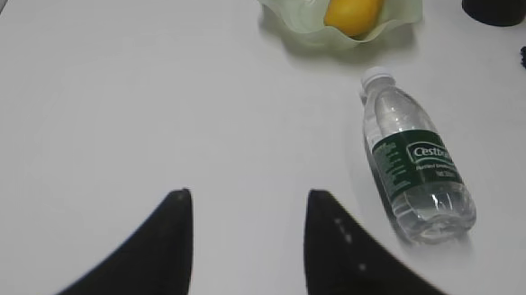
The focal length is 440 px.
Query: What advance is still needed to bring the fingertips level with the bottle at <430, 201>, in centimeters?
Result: 19.1
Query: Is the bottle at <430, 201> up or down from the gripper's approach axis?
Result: down
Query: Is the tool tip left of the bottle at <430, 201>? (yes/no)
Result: Yes.
